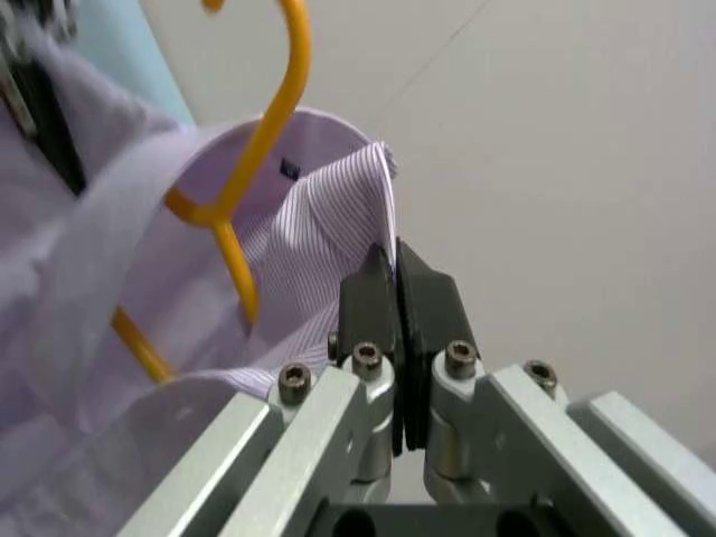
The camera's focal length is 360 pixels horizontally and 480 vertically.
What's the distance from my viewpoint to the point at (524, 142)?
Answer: 59.2 cm
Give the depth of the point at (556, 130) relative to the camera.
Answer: 58.5 cm
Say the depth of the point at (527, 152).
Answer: 59.1 cm
